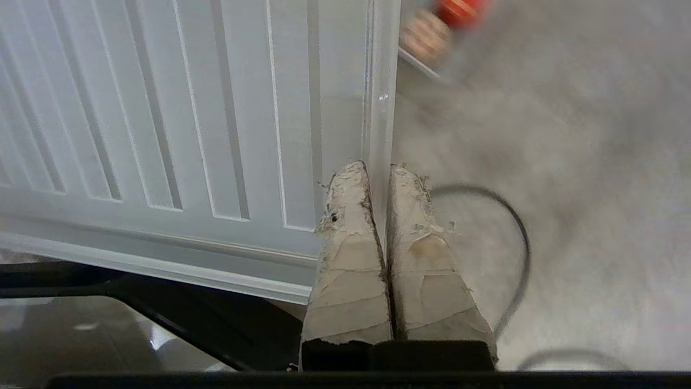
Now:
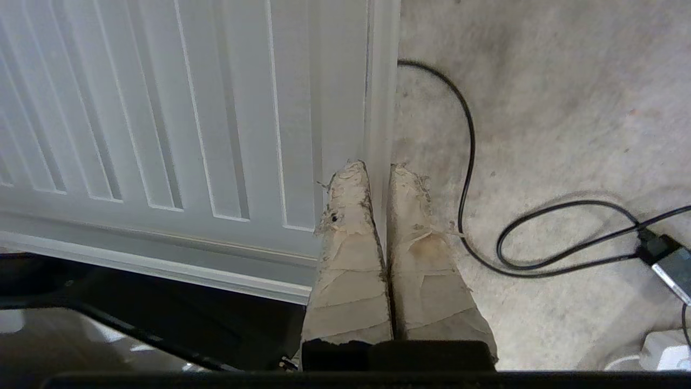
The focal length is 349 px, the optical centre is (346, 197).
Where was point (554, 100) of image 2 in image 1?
[559, 152]
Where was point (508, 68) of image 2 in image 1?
[519, 124]
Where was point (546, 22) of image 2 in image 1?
[549, 88]
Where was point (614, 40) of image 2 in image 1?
[606, 105]
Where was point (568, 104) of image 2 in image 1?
[571, 156]
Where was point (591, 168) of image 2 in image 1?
[595, 213]
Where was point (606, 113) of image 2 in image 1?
[604, 164]
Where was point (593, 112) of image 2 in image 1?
[592, 163]
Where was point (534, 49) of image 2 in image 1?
[540, 109]
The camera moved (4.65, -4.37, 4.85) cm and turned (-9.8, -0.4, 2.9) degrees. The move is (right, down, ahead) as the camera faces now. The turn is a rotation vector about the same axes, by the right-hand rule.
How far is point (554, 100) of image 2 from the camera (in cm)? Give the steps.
Match in image 1: (559, 152)
Lens distortion: small
Without the rotation = (559, 152) rotated by (9.8, 0.4, -2.9) degrees = (567, 77)
Disparity in y = 77 − 100 = -23 px
Pixels from centre = 77 − 197 = -120 px
Depth = (focal length × move down − pixels from centre × move ahead) / disparity = (349 × (-4.37) − (-120) × 4.85) / (-23) = (-1525.13 − (-582)) / (-23) = -943.13 / (-23) = 41.0 cm
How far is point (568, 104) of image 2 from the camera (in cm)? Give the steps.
Match in image 1: (571, 156)
Lens distortion: small
Without the rotation = (571, 156) rotated by (9.8, 0.4, -2.9) degrees = (579, 81)
Disparity in y = 81 − 104 = -23 px
Pixels from centre = 81 − 197 = -116 px
Depth = (focal length × move down − pixels from centre × move ahead) / disparity = (349 × (-4.37) − (-116) × 4.85) / (-23) = (-1525.13 − (-562.6)) / (-23) = -962.53 / (-23) = 41.8 cm
